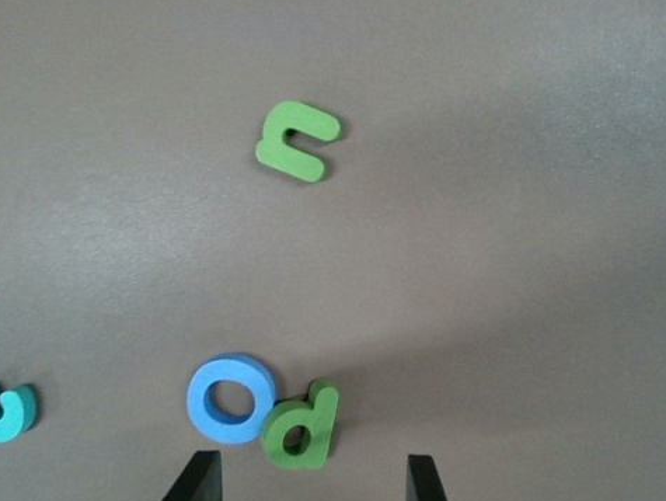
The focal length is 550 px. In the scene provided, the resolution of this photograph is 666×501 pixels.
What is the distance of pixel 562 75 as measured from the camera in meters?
0.184

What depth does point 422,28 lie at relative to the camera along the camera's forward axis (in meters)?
0.185

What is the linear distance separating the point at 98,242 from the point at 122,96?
5.2 centimetres

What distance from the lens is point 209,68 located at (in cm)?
19.1

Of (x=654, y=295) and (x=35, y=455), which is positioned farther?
(x=35, y=455)

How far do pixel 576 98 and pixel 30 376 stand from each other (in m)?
0.222

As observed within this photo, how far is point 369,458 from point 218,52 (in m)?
0.155

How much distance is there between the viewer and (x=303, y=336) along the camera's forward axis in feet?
0.649

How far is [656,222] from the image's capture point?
0.610 feet

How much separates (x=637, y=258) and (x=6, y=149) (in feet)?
0.744

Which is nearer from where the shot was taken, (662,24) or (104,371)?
(662,24)

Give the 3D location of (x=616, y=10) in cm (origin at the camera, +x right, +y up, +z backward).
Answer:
(9.3, 7.8, -18.1)

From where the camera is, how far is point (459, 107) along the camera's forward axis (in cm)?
18.7

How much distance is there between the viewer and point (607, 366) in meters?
0.191

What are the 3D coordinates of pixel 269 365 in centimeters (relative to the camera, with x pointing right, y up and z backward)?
(-2.3, -4.3, -19.9)

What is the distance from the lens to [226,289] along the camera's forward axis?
0.198m

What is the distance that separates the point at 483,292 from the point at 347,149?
0.228ft

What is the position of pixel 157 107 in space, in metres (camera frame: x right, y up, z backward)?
(-0.061, 0.049, -0.193)

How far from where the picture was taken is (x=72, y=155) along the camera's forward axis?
0.646 ft

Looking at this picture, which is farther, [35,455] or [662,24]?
[35,455]

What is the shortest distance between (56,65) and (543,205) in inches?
6.91
